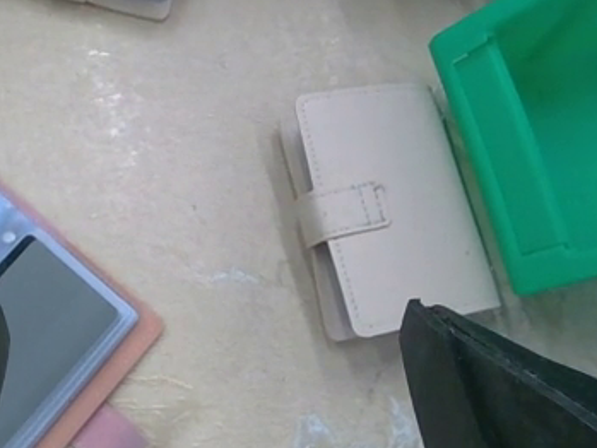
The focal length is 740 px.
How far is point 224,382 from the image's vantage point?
1.057 ft

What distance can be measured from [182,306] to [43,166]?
9.1 centimetres

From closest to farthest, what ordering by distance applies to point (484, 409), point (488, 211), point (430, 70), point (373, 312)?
1. point (484, 409)
2. point (373, 312)
3. point (488, 211)
4. point (430, 70)

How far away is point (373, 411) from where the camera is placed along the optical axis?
0.329 m

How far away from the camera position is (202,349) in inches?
12.74

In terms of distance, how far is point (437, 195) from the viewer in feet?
1.072

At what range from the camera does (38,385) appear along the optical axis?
29.6 cm

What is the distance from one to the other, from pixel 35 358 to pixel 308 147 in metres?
0.143

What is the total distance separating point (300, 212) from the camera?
1.063ft

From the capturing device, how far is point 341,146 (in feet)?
1.044

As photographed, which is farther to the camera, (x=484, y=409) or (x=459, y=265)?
(x=459, y=265)

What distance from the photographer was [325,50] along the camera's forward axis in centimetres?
36.5

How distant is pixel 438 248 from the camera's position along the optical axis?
32.0cm

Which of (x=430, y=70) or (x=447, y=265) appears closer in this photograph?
(x=447, y=265)

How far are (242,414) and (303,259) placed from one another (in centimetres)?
7.2

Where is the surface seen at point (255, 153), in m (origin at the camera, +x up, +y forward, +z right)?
(0.034, 0.348, -0.021)

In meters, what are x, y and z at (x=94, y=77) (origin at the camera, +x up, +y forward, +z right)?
(0.070, 0.344, -0.098)

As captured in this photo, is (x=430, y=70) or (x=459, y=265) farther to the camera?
(x=430, y=70)

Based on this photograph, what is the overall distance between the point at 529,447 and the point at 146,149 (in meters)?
0.269

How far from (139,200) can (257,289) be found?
67 mm

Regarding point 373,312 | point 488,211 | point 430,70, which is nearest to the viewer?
point 373,312

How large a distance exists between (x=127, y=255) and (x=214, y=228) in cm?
4.1

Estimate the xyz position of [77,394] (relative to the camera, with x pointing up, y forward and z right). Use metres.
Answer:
(-0.070, 0.305, -0.091)
